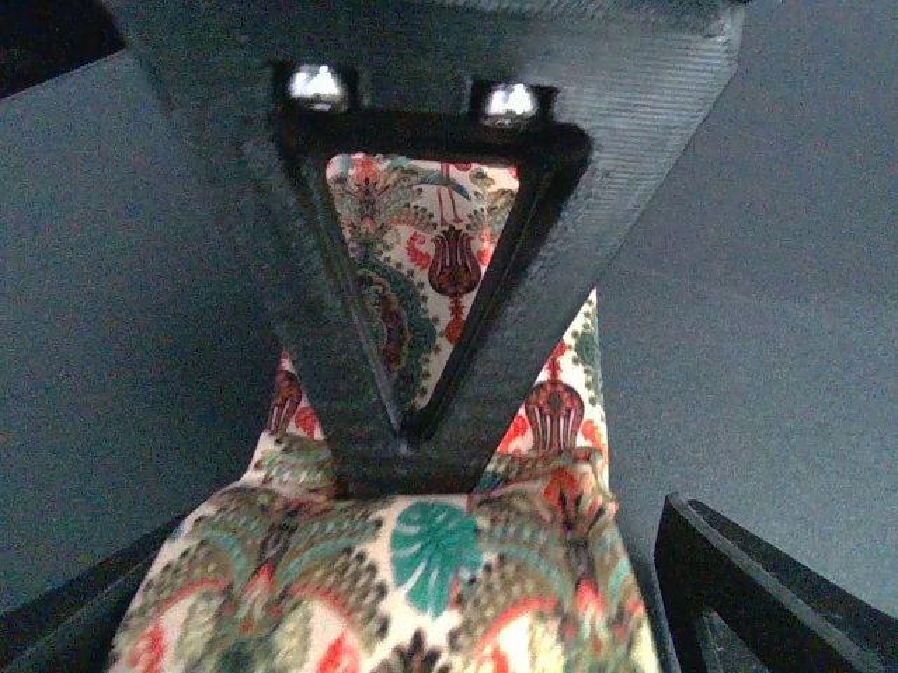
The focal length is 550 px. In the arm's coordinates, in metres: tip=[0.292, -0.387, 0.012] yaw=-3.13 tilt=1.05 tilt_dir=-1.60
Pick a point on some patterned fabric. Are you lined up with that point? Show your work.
Patterned fabric: at (503, 578)
Going straight down, the gripper lands at: (453, 530)
Gap right in the picture ≈ 0.004 m
Gap up in the picture ≈ -0.013 m
Picture right, in the arm's axes = (cos(yaw), sin(yaw)) = (cos(-3.13), sin(-3.13)) = (-1.000, -0.012)
Picture up, in the arm's axes = (-sin(yaw), cos(yaw)) = (0.012, -1.000)
Move = gap right × picture right + gap up × picture up = 0.004 × (-1.000, -0.012) + (-0.013) × (0.012, -1.000) = (-0.004, 0.013) m
New position = tip + move = (0.292, -0.387) + (-0.004, 0.013) = (0.288, -0.374) m
Length of the move = √((-0.004)² + 0.013²) = 0.014 m
Lined up (within 0.02 m)? 0.014 < 0.02, so yes
